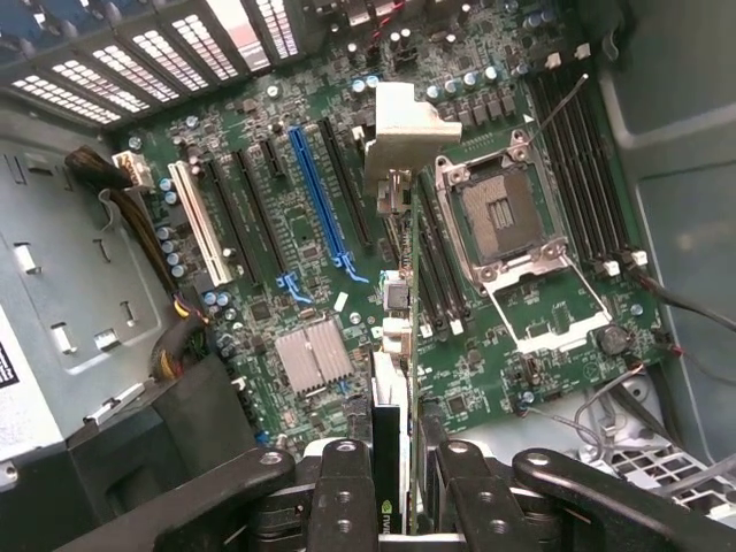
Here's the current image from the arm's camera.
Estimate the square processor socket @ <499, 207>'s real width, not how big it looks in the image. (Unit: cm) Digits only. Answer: 4.9
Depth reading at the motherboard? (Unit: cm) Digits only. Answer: 31.3
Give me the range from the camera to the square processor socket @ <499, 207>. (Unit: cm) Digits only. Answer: 31.6
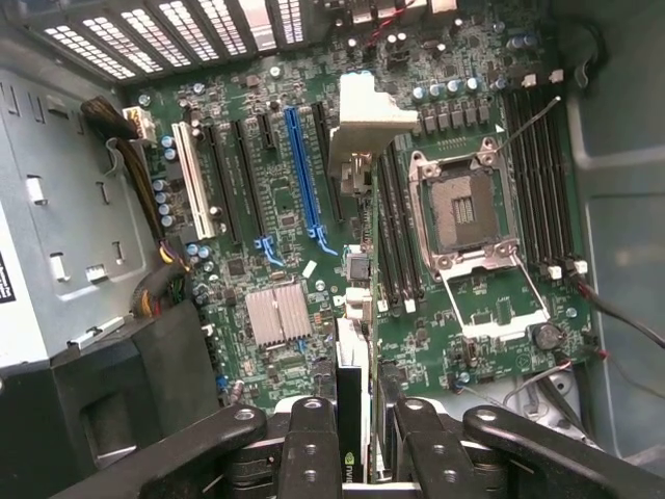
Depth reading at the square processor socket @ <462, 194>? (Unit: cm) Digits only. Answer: 31.6
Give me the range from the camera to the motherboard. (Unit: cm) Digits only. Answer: 31.9
